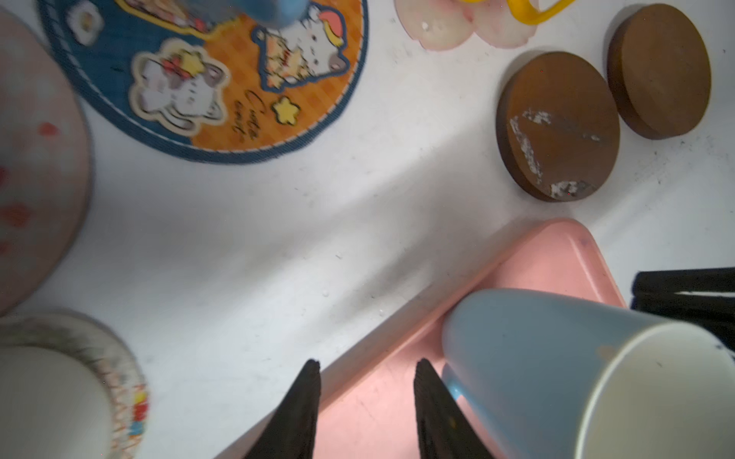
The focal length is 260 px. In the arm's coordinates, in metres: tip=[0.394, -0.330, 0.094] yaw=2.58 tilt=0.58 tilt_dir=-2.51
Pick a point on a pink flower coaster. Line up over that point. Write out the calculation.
Pink flower coaster: pixel (440, 27)
Where the gripper would land: (339, 314)
Error right in the picture ~ 0.072 m
Error up in the picture ~ 0.190 m
Picture right, in the arm's axes = (cos(yaw), sin(yaw)) = (cos(2.58), sin(2.58)) = (-0.846, 0.533)
Picture up, in the arm's axes = (-sin(yaw), cos(yaw)) = (-0.533, -0.846)
Move = error right * picture right + error up * picture up = 0.072 * (-0.846, 0.533) + 0.190 * (-0.533, -0.846) = (-0.162, -0.122) m
New position = tip + move = (0.394, -0.330) + (-0.162, -0.122) = (0.232, -0.452) m
Length of the move = sqrt((-0.162)**2 + (-0.122)**2) = 0.203 m
Lined up to begin with (within 0.02 m)? 0.203 >= 0.02, so no
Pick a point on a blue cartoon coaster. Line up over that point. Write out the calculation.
Blue cartoon coaster: pixel (223, 78)
Where the gripper would land: (339, 314)
Error right in the picture ~ -0.070 m
Error up in the picture ~ 0.136 m
Picture right, in the arm's axes = (cos(yaw), sin(yaw)) = (cos(2.58), sin(2.58)) = (-0.846, 0.533)
Picture up, in the arm's axes = (-sin(yaw), cos(yaw)) = (-0.533, -0.846)
Move = error right * picture right + error up * picture up = -0.070 * (-0.846, 0.533) + 0.136 * (-0.533, -0.846) = (-0.013, -0.152) m
New position = tip + move = (0.394, -0.330) + (-0.013, -0.152) = (0.381, -0.482) m
Length of the move = sqrt((-0.013)**2 + (-0.152)**2) = 0.153 m
Lined up to begin with (within 0.02 m)? 0.153 >= 0.02, so no
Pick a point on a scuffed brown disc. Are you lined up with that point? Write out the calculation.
Scuffed brown disc: pixel (556, 126)
Where the gripper would land: (339, 314)
Error right in the picture ~ 0.164 m
Error up in the picture ~ 0.124 m
Picture right, in the arm's axes = (cos(yaw), sin(yaw)) = (cos(2.58), sin(2.58)) = (-0.846, 0.533)
Picture up, in the arm's axes = (-sin(yaw), cos(yaw)) = (-0.533, -0.846)
Move = error right * picture right + error up * picture up = 0.164 * (-0.846, 0.533) + 0.124 * (-0.533, -0.846) = (-0.205, -0.017) m
New position = tip + move = (0.394, -0.330) + (-0.205, -0.017) = (0.189, -0.347) m
Length of the move = sqrt((-0.205)**2 + (-0.017)**2) = 0.206 m
Lined up (within 0.02 m)? 0.206 >= 0.02, so no
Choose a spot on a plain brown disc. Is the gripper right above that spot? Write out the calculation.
Plain brown disc: pixel (659, 71)
Where the gripper would land: (339, 314)
Error right in the picture ~ 0.277 m
Error up in the picture ~ 0.180 m
Picture right, in the arm's axes = (cos(yaw), sin(yaw)) = (cos(2.58), sin(2.58)) = (-0.846, 0.533)
Picture up, in the arm's axes = (-sin(yaw), cos(yaw)) = (-0.533, -0.846)
Move = error right * picture right + error up * picture up = 0.277 * (-0.846, 0.533) + 0.180 * (-0.533, -0.846) = (-0.330, -0.005) m
New position = tip + move = (0.394, -0.330) + (-0.330, -0.005) = (0.064, -0.335) m
Length of the move = sqrt((-0.330)**2 + (-0.005)**2) = 0.330 m
Lined up (within 0.02 m)? 0.330 >= 0.02, so no
